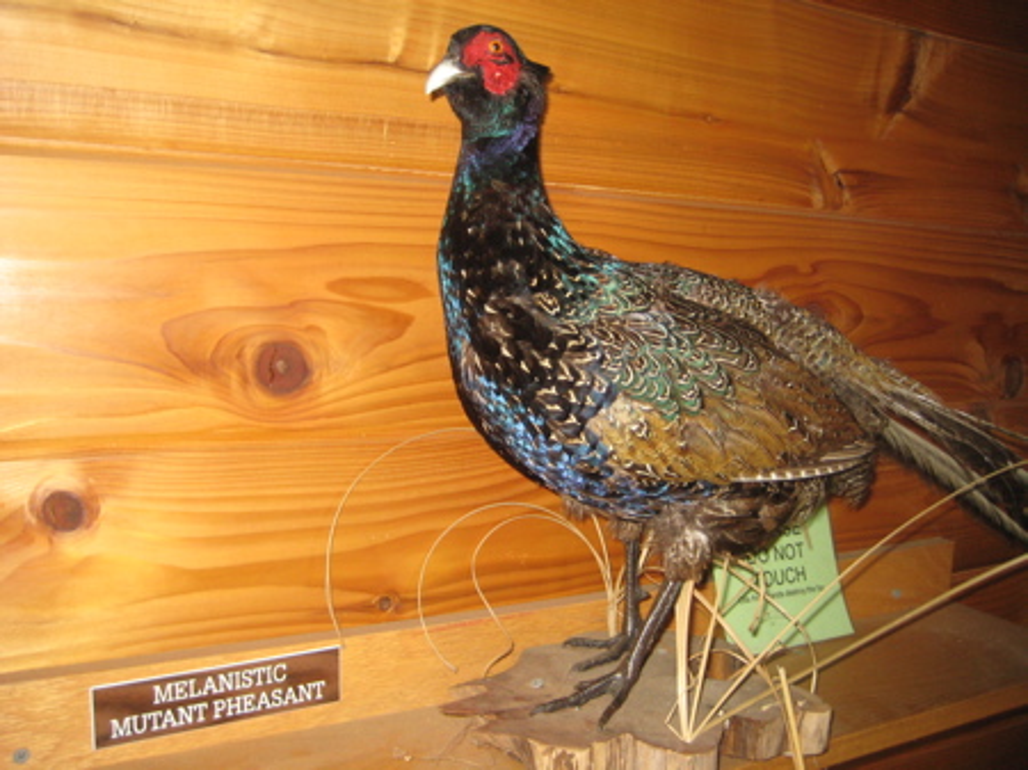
Guess how far the black label plaque is from the lens.
68.9 cm
What's the camera's distance to the green paper tag?
84.6 cm
Who is nearer to the camera, the point at column 387, row 385 or the point at column 670, row 480?
the point at column 670, row 480
